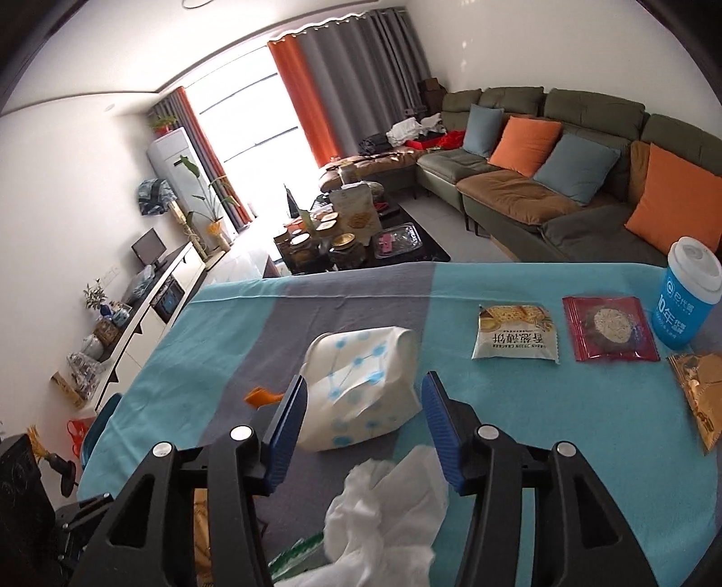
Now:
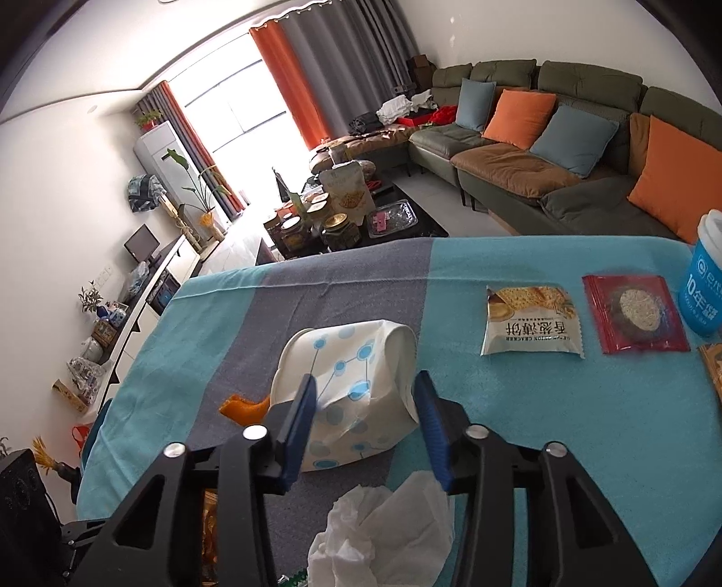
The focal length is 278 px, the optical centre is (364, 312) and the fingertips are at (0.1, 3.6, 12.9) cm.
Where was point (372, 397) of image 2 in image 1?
[386, 381]
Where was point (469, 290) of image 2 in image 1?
[464, 306]
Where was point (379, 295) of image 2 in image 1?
[389, 308]
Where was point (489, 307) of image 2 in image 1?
[480, 320]
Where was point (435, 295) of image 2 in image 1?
[436, 310]
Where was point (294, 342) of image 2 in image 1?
[317, 343]
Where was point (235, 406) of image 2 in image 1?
[261, 395]
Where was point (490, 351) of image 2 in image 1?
[479, 356]
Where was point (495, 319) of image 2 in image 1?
[484, 330]
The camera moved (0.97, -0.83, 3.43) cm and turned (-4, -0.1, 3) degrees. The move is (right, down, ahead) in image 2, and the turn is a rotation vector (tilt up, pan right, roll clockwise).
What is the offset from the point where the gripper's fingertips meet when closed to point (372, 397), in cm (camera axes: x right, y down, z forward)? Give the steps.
Match in image 1: (386, 381)
Lens distortion: small
Without the rotation = (386, 381) rotated by (4, 0.1, -3) degrees = (389, 359)
Parallax in y = 359 - 397 = -38 px
Pixels from centre = 359 - 312 = 47 px
Depth = (focal length * move down - pixels from centre * move ahead) / parallax = (278 * (-0.83) - 47 * 3.43) / (-38) = (-230.74 - 161.21) / (-38) = -391.95 / (-38) = 10.3 cm
Right of the camera: about 0.3 cm
Down from the camera: about 3.3 cm
Offset = (right, down, depth) - fingertips = (0.3, 3.3, 10.3) - (0.1, 3.6, 12.9) = (0.2, -0.3, -2.6) cm
Would closing now pinch that exact spot? maybe
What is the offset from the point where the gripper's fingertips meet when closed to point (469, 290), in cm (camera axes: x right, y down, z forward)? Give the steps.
Match in image 1: (464, 306)
Lens distortion: small
Without the rotation = (464, 306) rotated by (4, 0.1, -3) degrees = (464, 281)
Parallax in y = 281 - 290 = -9 px, too small to triangulate
Depth by eye: about 17.2 cm
Right of the camera: about 6.9 cm
Down from the camera: about -1.5 cm
Offset = (right, down, depth) - fingertips = (6.9, -1.5, 17.2) - (0.1, 3.6, 12.9) = (6.8, -5.1, 4.3) cm
Would closing now pinch that exact spot? no
